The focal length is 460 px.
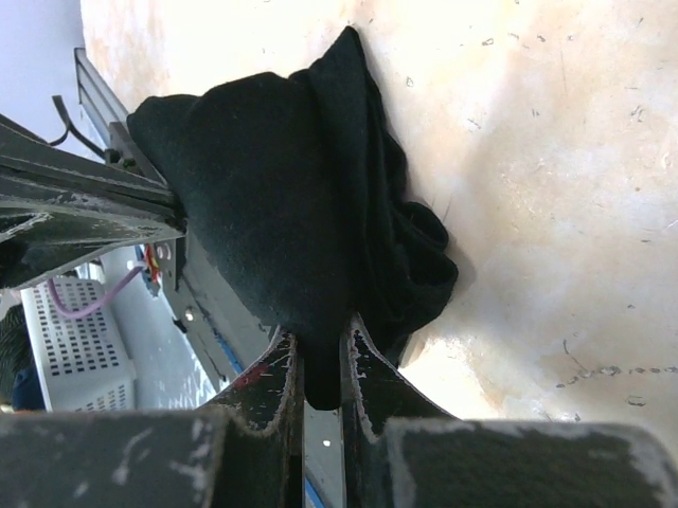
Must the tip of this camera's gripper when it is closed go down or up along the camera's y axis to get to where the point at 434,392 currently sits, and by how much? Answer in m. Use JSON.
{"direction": "down", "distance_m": 0.025}

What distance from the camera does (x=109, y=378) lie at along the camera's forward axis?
59.5cm

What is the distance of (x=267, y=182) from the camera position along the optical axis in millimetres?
133

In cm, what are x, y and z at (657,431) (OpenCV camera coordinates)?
(7.0, 3.9, 9.8)

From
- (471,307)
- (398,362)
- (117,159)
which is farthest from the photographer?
(117,159)

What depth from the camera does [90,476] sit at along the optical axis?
3.0 cm

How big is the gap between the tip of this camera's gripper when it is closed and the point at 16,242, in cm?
10.9

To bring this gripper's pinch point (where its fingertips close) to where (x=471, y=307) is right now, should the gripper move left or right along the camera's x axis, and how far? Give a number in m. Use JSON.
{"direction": "right", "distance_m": 0.042}

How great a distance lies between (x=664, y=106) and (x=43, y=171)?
0.479ft

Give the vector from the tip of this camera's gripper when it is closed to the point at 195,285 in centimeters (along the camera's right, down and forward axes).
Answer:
(-10.4, 0.2, 19.2)

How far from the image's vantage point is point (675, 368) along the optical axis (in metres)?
0.093

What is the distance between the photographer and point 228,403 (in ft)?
0.247

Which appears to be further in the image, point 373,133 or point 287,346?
point 373,133

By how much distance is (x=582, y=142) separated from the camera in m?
0.100

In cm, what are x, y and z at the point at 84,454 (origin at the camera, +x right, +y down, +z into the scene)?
(-1.8, 1.4, 3.1)

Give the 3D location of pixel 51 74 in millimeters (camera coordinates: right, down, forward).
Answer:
(-369, -230, 584)

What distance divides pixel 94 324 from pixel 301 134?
62.6 centimetres

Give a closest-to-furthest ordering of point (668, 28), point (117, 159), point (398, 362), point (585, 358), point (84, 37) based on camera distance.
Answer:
1. point (668, 28)
2. point (585, 358)
3. point (398, 362)
4. point (117, 159)
5. point (84, 37)

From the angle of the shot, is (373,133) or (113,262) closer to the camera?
(373,133)

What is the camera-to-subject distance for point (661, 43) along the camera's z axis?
0.085 metres

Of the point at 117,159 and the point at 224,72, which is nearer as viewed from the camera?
the point at 224,72

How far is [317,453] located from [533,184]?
0.581 feet

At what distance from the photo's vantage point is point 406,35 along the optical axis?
13.6 cm

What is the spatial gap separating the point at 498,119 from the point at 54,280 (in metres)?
0.734

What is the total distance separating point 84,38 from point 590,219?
0.666 metres

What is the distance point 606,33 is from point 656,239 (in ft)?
0.142

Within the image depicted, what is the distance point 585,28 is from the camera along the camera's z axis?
0.313 feet
